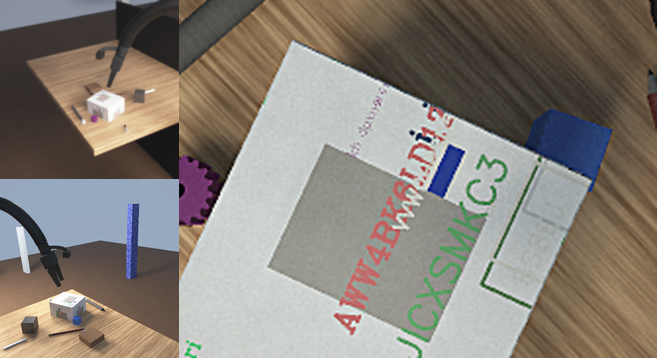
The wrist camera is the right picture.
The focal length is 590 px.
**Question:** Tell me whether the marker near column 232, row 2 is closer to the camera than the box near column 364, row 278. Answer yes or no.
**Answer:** no

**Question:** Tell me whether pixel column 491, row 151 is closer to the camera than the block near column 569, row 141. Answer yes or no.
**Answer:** yes

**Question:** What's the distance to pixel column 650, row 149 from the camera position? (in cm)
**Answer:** approx. 27.1 cm

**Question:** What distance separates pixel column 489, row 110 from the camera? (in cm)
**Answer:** approx. 26.7 cm

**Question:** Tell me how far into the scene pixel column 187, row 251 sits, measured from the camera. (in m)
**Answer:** approx. 0.250 m

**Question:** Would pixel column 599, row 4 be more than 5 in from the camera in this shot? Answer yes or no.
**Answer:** yes

